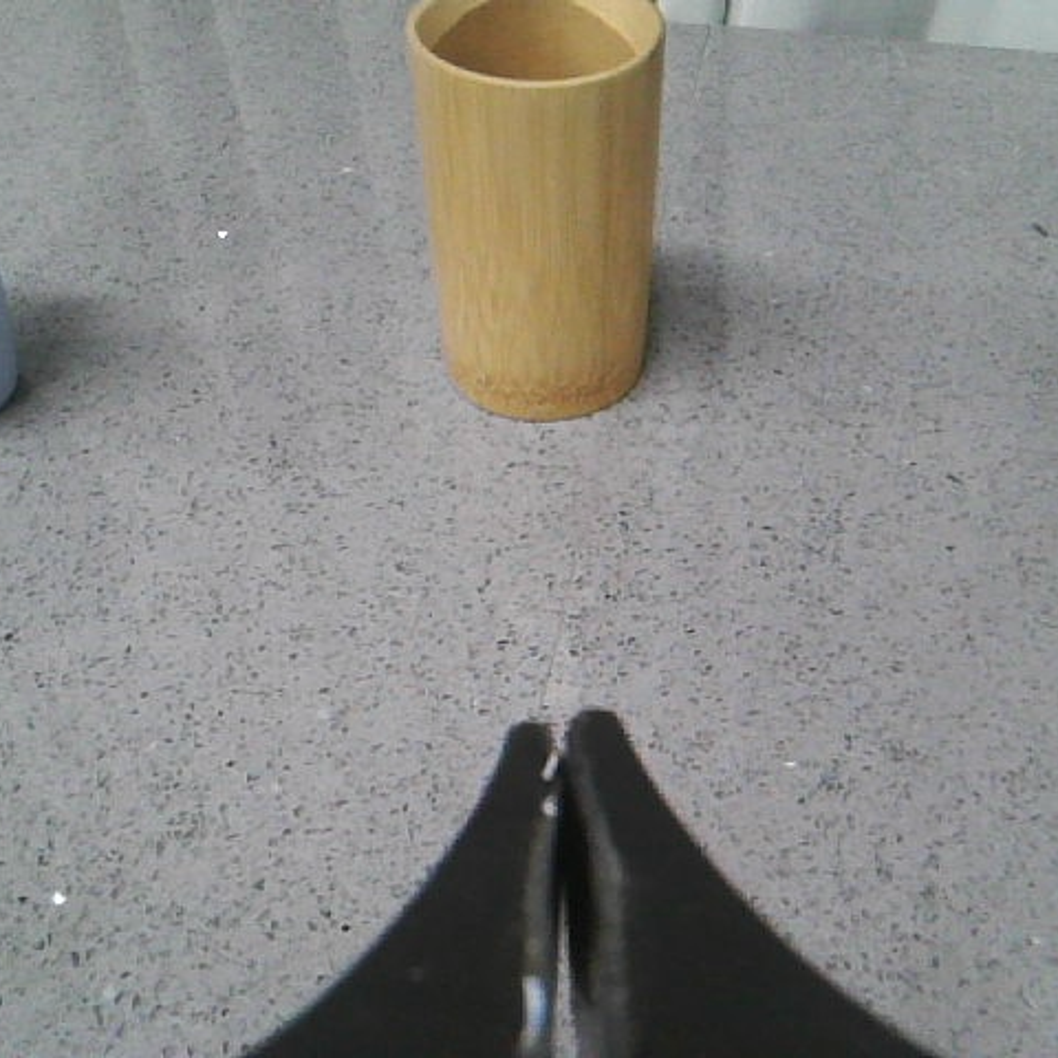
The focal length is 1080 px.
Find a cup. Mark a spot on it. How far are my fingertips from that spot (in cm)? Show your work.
Where the fingertips would meet: at (585, 801), depth: about 11.7 cm
Cup: at (536, 89), depth: about 30.4 cm
Ahead = object depth - fingertip depth = 30.4 - 11.7 = 18.7 cm
Right of the fingertips: about -0.9 cm
Down from the fingertips: about -14.8 cm
Distance = sqrt(ahead^2 + right^2 + down^2) = sqrt(18.7^2 + (-0.9)^2 + (-14.8)^2) = 23.9 cm
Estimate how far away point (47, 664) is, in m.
0.325
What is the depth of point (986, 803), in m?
0.295
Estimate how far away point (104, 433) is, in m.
0.395
